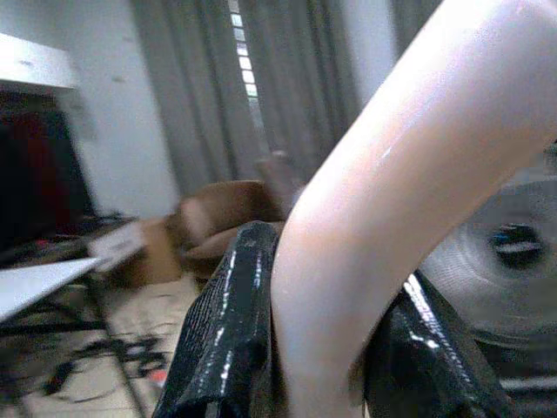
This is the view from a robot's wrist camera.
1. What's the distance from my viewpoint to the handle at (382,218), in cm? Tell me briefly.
Estimated at 5.7 cm.
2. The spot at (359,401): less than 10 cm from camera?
Yes
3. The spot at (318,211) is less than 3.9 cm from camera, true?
No
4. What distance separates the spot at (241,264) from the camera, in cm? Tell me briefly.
Close to 6.7 cm.
